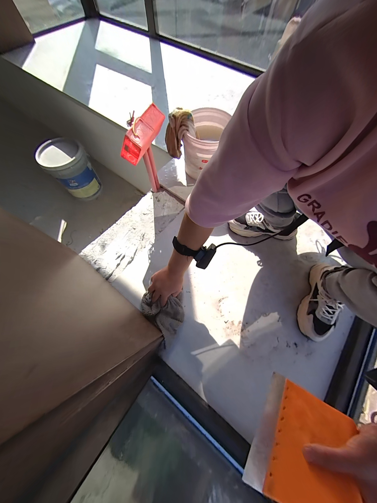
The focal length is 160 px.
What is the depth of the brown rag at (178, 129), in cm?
64.4
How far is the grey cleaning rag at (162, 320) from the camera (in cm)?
50.8
